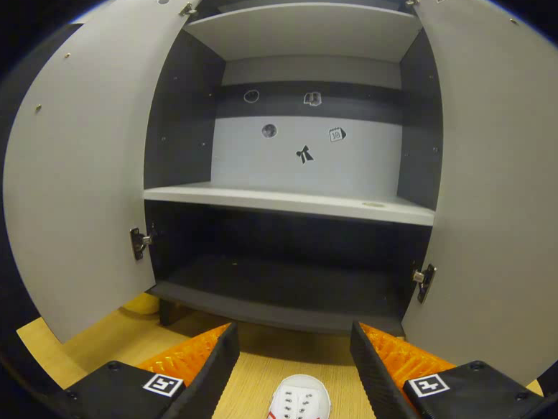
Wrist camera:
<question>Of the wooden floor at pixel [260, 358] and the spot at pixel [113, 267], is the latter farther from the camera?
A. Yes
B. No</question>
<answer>B</answer>
